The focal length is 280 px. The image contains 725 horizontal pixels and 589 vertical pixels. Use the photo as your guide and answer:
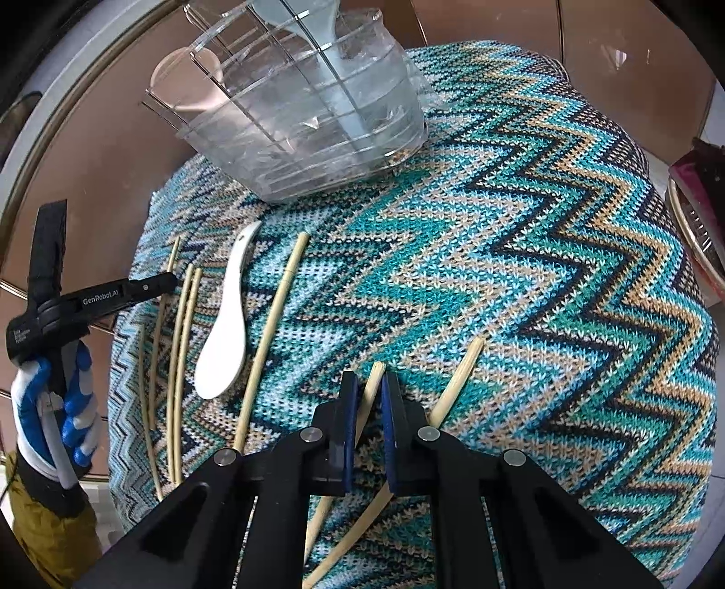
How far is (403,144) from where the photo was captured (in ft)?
0.47

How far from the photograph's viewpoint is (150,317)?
9.29 inches

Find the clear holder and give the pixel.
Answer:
[308,135]

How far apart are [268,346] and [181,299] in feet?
0.39

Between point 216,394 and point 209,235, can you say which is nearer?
point 216,394

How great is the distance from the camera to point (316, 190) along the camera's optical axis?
17.4 centimetres

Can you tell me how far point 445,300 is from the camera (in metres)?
0.13

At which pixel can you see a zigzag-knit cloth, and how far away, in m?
(521, 253), 0.118 m

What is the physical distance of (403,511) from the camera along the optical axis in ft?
0.33

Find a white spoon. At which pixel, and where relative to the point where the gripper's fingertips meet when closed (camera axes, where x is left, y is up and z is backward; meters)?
(227, 335), offset (0.092, 0.020, -0.033)

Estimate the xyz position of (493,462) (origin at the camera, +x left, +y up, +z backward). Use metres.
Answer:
(-0.035, -0.043, -0.065)

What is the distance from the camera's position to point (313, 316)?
15.1cm

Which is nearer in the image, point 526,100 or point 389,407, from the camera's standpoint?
point 389,407

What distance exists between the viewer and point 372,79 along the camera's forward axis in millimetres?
101

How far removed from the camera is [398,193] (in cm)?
15.5

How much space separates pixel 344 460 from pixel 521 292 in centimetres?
10.1

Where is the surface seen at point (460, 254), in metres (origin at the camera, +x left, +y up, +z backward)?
(-0.044, 0.026, -0.129)

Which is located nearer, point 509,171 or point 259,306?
point 509,171

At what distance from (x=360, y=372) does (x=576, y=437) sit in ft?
0.34

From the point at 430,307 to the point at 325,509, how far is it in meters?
0.11
